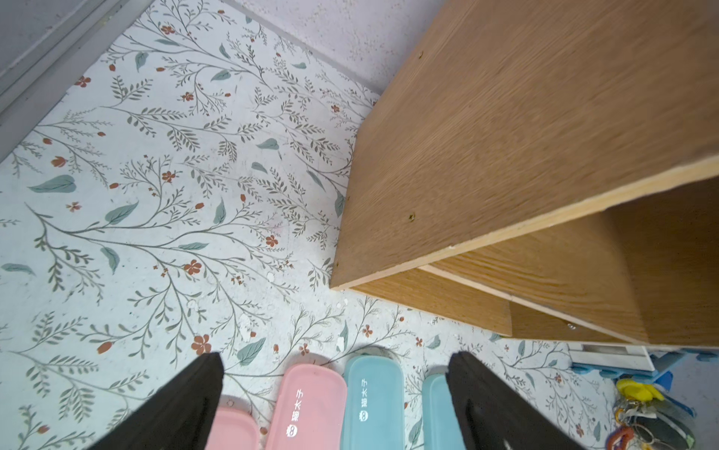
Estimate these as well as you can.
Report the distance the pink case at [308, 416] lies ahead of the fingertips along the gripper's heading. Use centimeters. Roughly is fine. 8 centimeters.
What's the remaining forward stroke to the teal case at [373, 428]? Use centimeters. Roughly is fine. 9 centimeters.
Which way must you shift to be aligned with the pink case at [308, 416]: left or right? Left.
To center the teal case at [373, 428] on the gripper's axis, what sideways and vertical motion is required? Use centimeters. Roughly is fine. 3 centimeters to the right / 22 centimeters down.
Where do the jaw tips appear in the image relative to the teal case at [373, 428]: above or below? Above.
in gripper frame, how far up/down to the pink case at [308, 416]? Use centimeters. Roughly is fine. 19 centimeters down.
